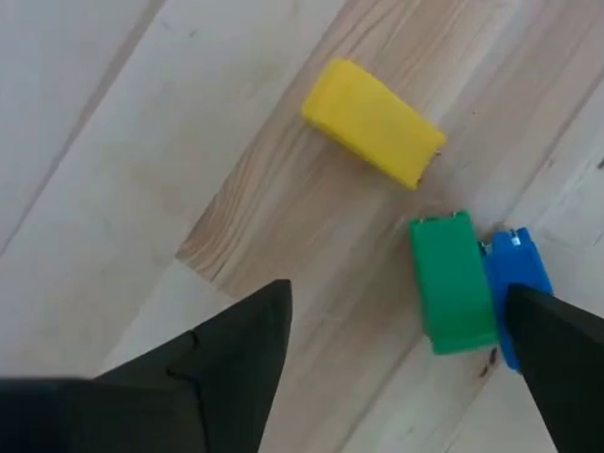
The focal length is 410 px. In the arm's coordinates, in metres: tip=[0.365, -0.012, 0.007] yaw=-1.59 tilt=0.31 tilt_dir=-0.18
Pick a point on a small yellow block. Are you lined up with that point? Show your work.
Small yellow block: at (354, 108)
Going straight down, the gripper lands at: (392, 283)
Gap right in the image ≈ -0.013 m
Gap up in the image ≈ 0.049 m
Image right, in the arm's axes = (cos(yaw), sin(yaw)) = (cos(-1.59), sin(-1.59)) = (-0.019, -1.000)
Image up, in the arm's axes = (-sin(yaw), cos(yaw)) = (1.000, -0.019)
Move = gap right * image right + gap up * image up = -0.013 * (-0.019, -1.000) + 0.049 * (1.000, -0.019) = (0.049, 0.012) m
New position = tip + move = (0.365, -0.012) + (0.049, 0.012) = (0.414, 0.000) m
Length of the move = sqrt(0.049^2 + 0.012^2) = 0.050 m
Lined up (within 0.02 m)? 0.050 >= 0.02, so no
